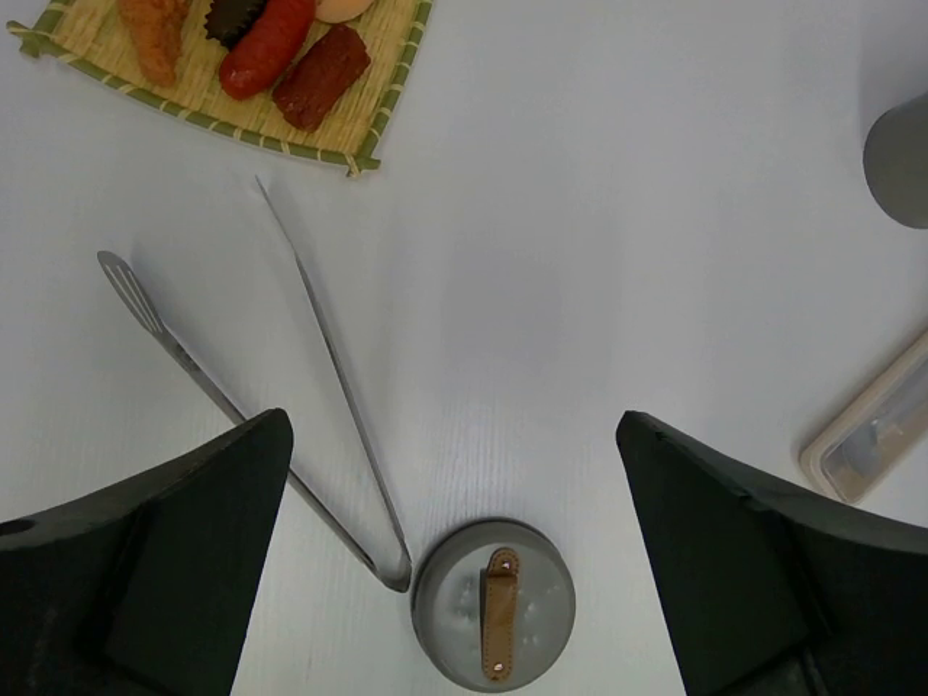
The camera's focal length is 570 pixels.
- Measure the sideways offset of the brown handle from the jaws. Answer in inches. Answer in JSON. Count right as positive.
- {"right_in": 0.9}
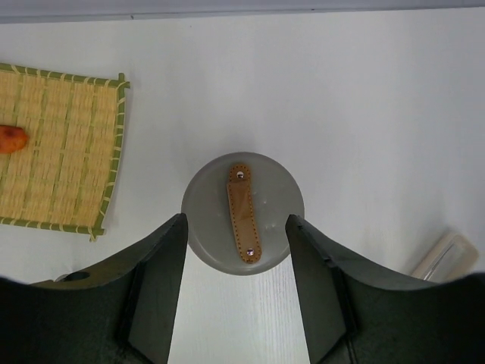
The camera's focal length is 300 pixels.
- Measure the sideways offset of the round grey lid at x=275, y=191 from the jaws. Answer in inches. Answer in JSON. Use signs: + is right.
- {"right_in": 1.1}
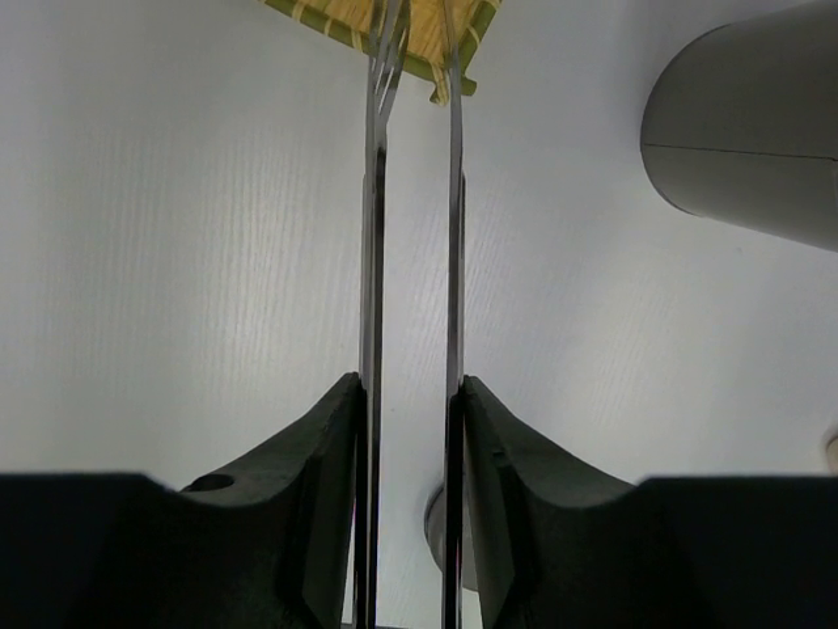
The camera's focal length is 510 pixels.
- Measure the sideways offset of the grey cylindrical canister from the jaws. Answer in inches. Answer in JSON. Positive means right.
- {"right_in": 5.4}
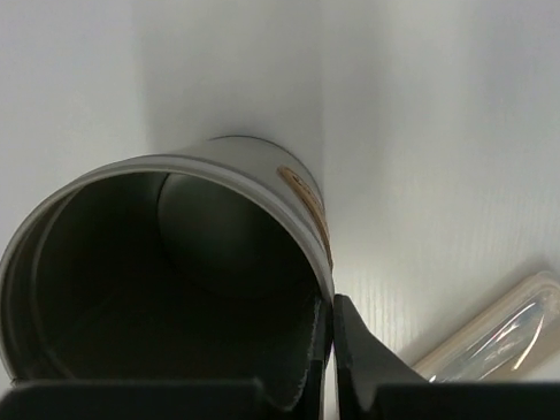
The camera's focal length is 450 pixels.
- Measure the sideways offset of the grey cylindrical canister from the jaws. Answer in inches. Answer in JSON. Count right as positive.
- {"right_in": -3.3}
